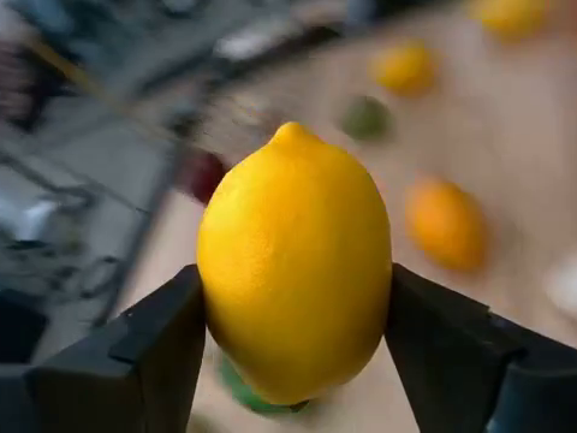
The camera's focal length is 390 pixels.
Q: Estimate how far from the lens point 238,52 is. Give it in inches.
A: Approx. 31.2 inches.
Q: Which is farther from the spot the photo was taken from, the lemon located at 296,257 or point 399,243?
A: Point 399,243.
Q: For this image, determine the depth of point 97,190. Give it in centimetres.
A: Approx. 296.2 centimetres.
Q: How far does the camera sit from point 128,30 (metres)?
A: Approx. 4.589 metres.
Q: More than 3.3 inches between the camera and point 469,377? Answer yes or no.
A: No.
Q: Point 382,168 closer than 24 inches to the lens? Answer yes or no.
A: Yes.
